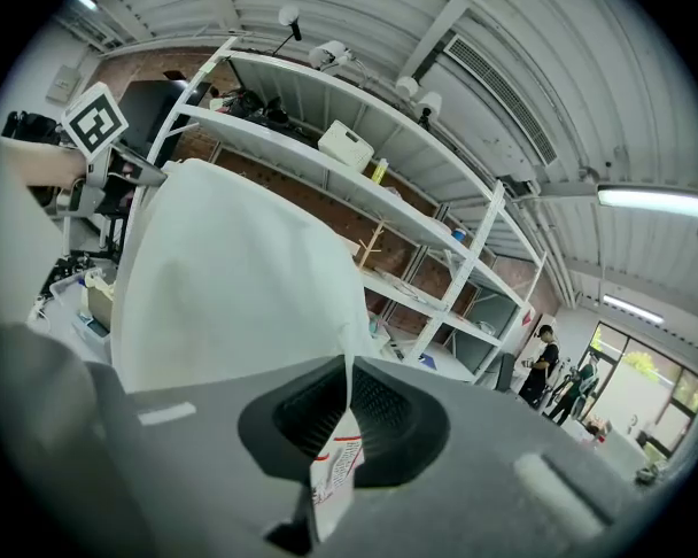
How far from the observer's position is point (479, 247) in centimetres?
92.8

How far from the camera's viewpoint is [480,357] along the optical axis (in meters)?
1.448

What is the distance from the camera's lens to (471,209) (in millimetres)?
1162

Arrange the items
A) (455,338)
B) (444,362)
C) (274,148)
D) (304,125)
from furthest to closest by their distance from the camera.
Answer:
(455,338) → (444,362) → (304,125) → (274,148)

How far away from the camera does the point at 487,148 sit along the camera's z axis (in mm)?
1073

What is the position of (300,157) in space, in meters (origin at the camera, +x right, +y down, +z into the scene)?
(-0.237, -0.581, 0.712)

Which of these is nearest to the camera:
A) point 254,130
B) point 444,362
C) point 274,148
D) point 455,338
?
point 254,130

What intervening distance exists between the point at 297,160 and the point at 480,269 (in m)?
1.279

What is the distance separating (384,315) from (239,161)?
6.062 ft

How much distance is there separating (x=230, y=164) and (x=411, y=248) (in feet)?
5.699

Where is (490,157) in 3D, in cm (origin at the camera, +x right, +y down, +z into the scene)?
(134.7, -113.7, 114.5)

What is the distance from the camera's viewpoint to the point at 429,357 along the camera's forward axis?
133.2 centimetres

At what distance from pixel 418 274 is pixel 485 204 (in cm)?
85.9

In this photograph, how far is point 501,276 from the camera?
185.6 cm

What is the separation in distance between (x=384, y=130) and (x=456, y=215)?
104.3cm

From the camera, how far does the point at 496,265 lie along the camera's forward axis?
5.655 feet

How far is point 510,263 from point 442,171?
6.145 feet

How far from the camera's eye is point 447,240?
881mm

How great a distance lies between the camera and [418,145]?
2.640 feet

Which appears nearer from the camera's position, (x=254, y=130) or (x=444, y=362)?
(x=254, y=130)

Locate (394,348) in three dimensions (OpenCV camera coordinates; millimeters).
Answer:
(340, 526, 1241)

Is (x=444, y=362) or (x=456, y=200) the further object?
(x=444, y=362)

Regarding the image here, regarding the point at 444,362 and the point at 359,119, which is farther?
the point at 444,362
